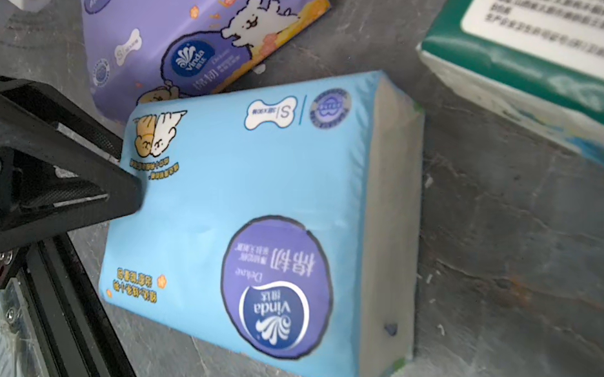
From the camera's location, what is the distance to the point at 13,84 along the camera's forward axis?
0.653 ft

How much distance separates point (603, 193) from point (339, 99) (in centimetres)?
9.1

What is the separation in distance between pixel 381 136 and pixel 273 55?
11.7 cm

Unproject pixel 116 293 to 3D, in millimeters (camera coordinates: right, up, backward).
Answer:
(-89, -47, -197)

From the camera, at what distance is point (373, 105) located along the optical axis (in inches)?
5.87

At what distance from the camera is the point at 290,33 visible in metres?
0.23

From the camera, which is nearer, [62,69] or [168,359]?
[168,359]

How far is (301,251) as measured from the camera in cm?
14.6

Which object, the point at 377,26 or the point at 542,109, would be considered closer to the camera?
the point at 542,109

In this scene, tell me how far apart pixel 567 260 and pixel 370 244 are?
0.07 m

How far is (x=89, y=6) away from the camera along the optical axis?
0.808 ft

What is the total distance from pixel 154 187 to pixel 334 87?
9.3cm

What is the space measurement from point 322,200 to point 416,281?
6.2 centimetres

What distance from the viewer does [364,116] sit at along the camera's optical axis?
14.7cm

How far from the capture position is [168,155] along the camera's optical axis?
0.622 feet

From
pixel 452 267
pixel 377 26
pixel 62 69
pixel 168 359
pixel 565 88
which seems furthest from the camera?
pixel 62 69

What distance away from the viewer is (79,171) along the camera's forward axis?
6.93 inches

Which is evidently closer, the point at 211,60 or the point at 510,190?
the point at 510,190

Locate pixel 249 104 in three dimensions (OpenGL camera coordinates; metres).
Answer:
(-0.022, 0.031, -0.169)

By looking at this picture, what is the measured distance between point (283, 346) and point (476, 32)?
106mm

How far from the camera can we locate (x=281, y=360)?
0.485 ft

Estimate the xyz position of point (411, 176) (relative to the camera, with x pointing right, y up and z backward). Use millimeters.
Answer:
(40, 5, -177)

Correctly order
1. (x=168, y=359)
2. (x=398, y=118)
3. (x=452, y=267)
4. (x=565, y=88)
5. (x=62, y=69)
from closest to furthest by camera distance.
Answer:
(x=565, y=88) < (x=398, y=118) < (x=452, y=267) < (x=168, y=359) < (x=62, y=69)
